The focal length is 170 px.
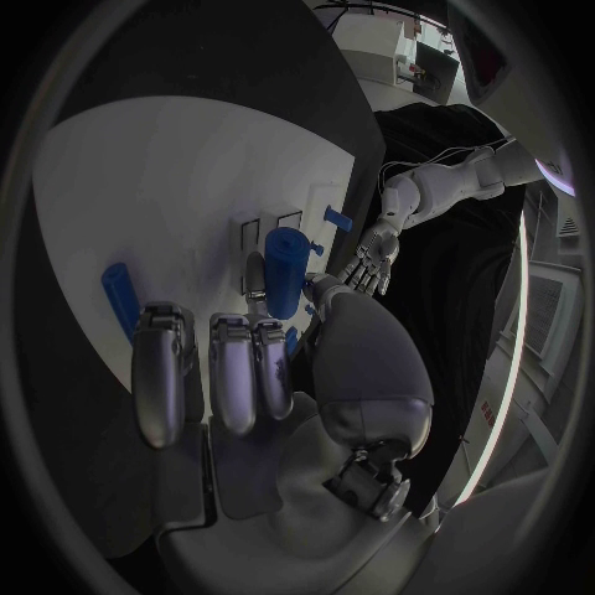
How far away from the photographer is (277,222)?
0.15m

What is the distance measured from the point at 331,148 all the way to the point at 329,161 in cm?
1.6

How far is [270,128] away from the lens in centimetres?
10.2

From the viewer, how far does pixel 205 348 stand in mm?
142

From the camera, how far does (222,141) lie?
0.08 m

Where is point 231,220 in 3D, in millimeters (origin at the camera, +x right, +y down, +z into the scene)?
(-45, -44, 110)

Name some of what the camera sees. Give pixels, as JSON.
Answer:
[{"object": "board", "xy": [149, 186]}]

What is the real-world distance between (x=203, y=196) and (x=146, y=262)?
0.149 feet

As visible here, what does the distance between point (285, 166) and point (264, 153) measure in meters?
0.03

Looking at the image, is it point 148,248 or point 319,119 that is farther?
point 319,119

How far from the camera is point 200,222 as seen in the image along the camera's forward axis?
0.09 m

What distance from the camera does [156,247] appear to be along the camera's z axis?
0.237 feet

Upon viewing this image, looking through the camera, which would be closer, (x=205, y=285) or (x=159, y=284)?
(x=159, y=284)

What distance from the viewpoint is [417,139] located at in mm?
854

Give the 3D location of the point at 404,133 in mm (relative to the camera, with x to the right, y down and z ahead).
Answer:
(868, -1021, 883)

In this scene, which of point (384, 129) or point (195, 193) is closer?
point (195, 193)

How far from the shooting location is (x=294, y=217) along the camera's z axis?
0.17 meters

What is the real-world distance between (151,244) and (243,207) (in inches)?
2.68
